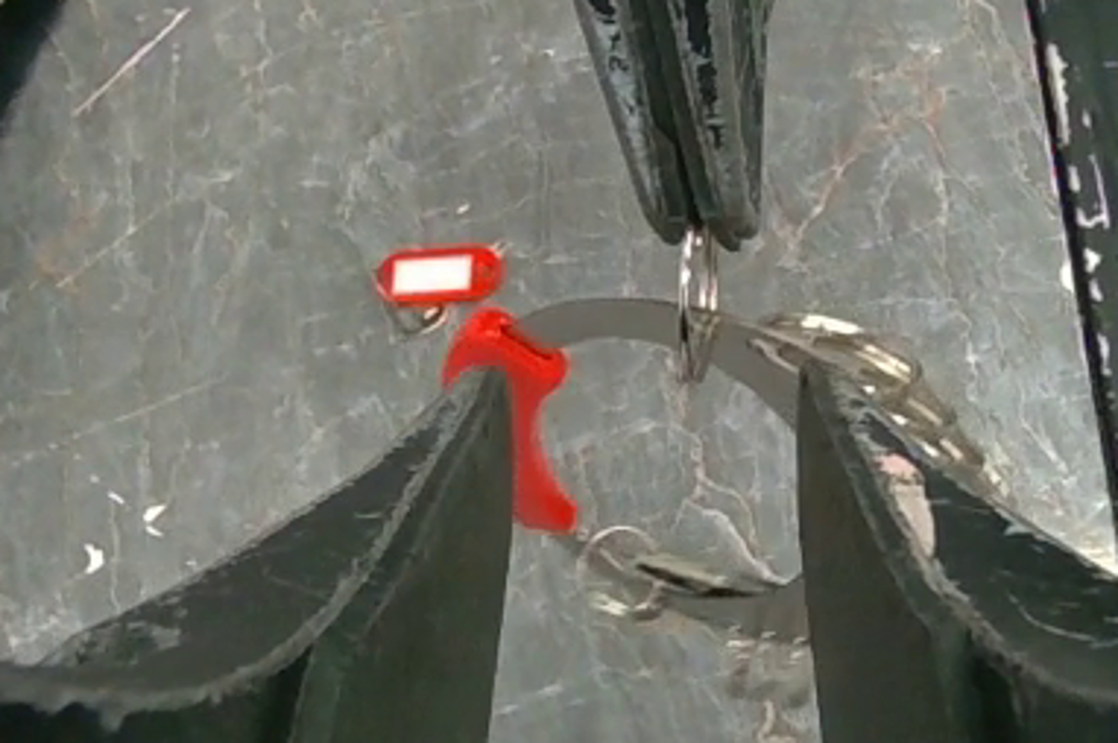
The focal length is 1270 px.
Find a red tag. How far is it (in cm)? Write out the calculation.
Position in the image: (452, 273)
Endpoints: (379, 276), (501, 276)
Apparent size = 501 − 379 = 122 px
Real size ≈ 4.7 cm
Depth = focal length × real size / apparent size = 1270 × 4.7 / 122 = 48.9 cm
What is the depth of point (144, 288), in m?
0.50
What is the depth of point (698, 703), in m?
0.39
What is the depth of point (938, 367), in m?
0.43
